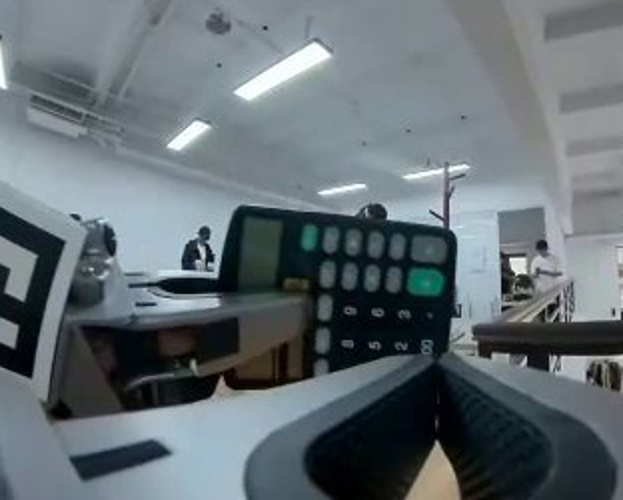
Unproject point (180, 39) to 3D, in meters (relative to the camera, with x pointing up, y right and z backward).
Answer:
(2.425, -1.793, -3.366)

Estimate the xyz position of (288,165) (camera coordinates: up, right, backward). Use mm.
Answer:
(1926, -586, -7104)

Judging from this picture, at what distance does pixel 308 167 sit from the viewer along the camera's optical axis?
23.621ft

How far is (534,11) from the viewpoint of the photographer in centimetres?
183.1

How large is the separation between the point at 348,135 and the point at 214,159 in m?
2.824

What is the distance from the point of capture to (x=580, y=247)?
4.965m

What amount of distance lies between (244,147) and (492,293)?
576.7 cm

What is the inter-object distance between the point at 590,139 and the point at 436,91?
2.959m

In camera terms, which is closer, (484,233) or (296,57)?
(296,57)

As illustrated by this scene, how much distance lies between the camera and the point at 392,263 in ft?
0.582

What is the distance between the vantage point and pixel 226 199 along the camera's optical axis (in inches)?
264.63

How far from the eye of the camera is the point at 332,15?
2.665m

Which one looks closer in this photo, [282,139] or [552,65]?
[552,65]

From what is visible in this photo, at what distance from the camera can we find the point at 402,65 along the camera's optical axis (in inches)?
127.83

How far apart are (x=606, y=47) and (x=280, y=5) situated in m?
3.659

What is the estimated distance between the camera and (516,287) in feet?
12.362

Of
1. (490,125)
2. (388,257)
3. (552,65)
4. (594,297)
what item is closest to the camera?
(388,257)

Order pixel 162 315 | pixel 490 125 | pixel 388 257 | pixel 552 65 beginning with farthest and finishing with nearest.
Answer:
pixel 490 125 → pixel 552 65 → pixel 388 257 → pixel 162 315

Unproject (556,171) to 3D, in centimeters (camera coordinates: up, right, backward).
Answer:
(72.8, 226.5, -214.8)

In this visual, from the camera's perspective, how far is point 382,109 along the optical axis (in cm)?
435.7

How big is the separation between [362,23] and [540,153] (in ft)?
7.558

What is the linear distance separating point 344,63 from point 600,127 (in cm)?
412.0
